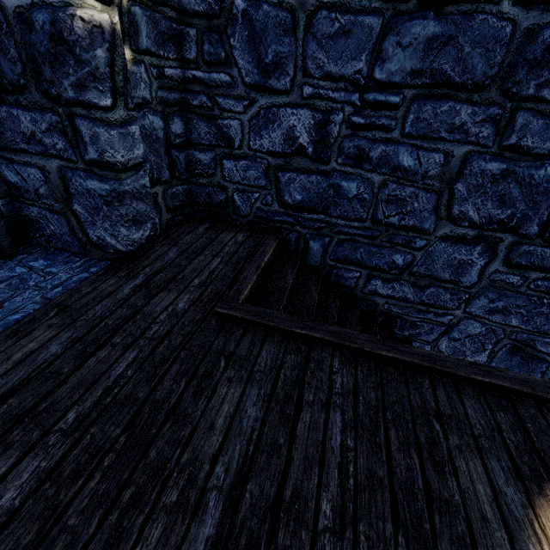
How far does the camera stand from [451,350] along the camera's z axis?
4.34m

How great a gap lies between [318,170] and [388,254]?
1497 mm

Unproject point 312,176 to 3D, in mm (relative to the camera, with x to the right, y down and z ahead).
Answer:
(483, -1272, 3555)

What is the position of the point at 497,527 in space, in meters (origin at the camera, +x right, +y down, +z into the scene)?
(1.11, 1.26, 1.38)

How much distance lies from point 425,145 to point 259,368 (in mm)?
2987

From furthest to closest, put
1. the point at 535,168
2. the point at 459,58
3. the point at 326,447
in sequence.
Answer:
the point at 535,168 → the point at 459,58 → the point at 326,447

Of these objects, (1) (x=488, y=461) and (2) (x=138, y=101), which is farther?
(2) (x=138, y=101)

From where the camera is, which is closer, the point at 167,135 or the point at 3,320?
the point at 3,320

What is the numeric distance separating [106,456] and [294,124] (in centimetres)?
352

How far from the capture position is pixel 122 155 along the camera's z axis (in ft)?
8.04

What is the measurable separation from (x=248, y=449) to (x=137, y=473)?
0.58m

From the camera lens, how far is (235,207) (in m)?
4.05

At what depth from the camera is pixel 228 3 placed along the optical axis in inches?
114

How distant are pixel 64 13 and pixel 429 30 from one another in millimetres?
3045

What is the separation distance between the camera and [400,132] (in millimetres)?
3080

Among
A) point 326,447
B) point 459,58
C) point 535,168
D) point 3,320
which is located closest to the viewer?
point 326,447

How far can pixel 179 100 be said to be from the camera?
3314 mm

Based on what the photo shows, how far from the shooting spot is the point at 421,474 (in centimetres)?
154

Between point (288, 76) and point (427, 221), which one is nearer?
point (288, 76)

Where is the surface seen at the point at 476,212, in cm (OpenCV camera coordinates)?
(241, -75, 329)

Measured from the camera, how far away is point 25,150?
8.27 feet

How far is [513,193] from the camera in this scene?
122 inches

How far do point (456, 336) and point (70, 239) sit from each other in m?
5.29
